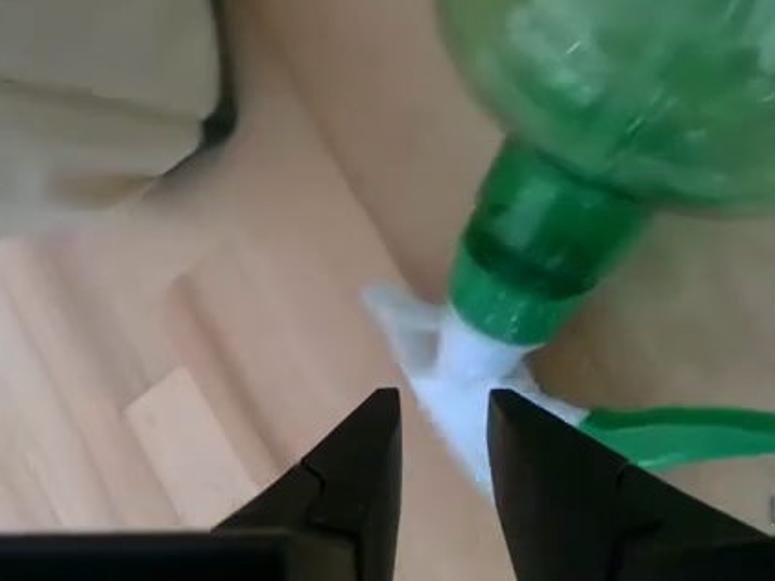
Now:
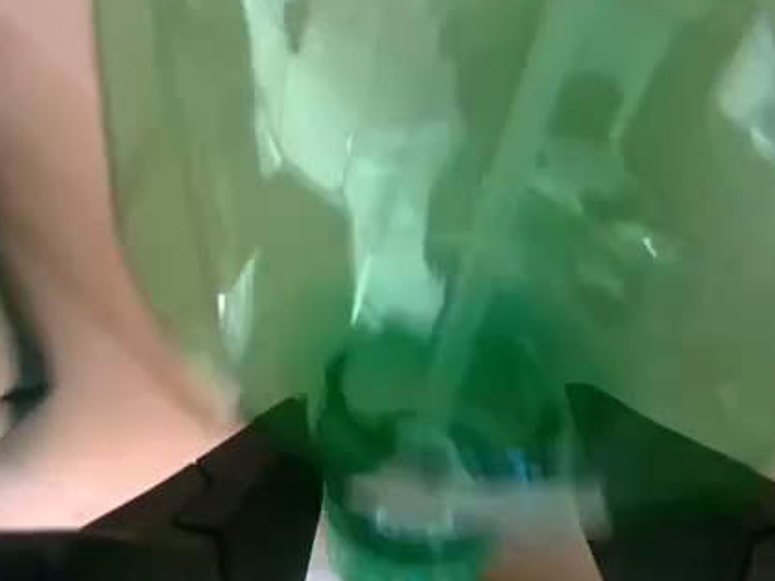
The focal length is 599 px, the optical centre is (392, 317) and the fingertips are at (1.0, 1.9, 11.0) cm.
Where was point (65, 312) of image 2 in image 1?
[250, 44]
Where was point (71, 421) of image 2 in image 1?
[235, 162]
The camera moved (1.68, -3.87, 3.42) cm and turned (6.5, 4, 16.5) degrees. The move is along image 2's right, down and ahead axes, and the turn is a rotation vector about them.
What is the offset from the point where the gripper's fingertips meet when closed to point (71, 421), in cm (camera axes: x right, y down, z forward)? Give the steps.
Match in image 1: (235, 162)
Lens distortion: small
With the camera's turn undone = (235, 162) rotated by (-6.5, -4, -16.5) degrees = (165, 286)
Disparity in y = 286 - 421 = -135 px
Pixels from centre = 286 - 317 = -31 px
Depth = (focal length × move down - pixels from centre × move ahead) / disparity = (599 × (-3.87) - (-31) × 3.42) / (-135) = (-2318.13 - (-106.02)) / (-135) = -2212.11 / (-135) = 16.4 cm
Right of the camera = (x - centre x) × depth / focal length = (71 - 392) × 16.4 / 599 = -8.8 cm
Down from the camera = (y - centre y) × depth / focal length = (421 - 317) × 16.4 / 599 = 2.8 cm
Offset = (right, down, depth) - fingertips = (-8.8, 2.8, 16.4) - (1.0, 1.9, 11.0) = (-9.8, 0.9, 5.4) cm
Between the fingers? no
